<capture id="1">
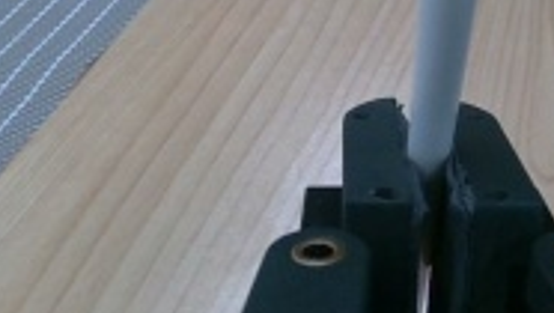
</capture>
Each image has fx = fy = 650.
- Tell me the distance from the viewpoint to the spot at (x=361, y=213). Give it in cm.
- About 8.1 cm.
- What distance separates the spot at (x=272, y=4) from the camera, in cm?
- About 25.8 cm.
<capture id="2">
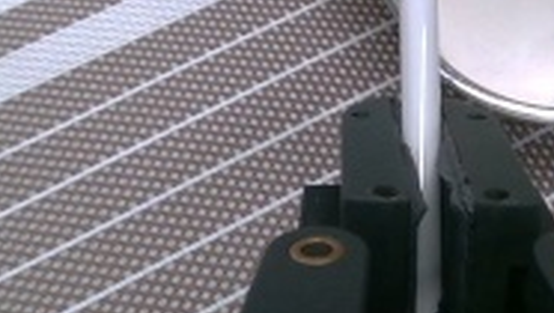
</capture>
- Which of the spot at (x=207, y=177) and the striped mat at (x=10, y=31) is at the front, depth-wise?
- The spot at (x=207, y=177).
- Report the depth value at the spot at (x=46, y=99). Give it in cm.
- About 15.0 cm.
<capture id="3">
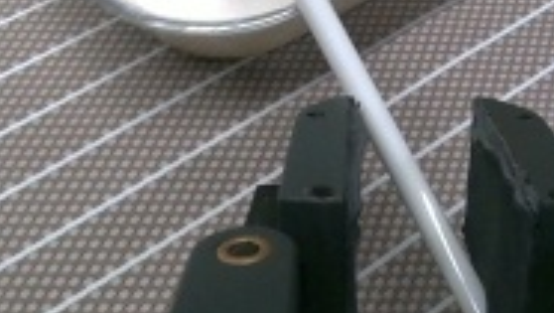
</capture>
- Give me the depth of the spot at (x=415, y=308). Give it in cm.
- About 11.1 cm.
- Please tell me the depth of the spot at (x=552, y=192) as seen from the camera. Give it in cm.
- About 7.4 cm.
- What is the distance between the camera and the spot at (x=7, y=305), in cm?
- About 11.9 cm.
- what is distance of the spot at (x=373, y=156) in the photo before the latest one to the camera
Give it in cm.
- About 9.2 cm.
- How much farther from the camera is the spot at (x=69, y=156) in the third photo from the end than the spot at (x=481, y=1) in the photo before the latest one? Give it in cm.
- 9.2 cm.
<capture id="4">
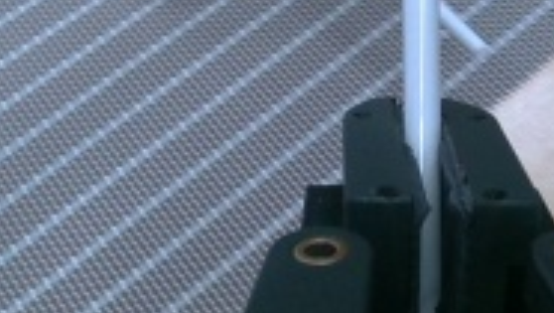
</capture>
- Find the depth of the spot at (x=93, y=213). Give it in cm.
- About 17.1 cm.
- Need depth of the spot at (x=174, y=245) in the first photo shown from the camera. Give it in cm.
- About 20.1 cm.
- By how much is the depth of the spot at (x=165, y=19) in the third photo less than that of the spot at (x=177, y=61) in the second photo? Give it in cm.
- 2.8 cm.
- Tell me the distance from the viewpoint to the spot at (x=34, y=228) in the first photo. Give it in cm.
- About 21.4 cm.
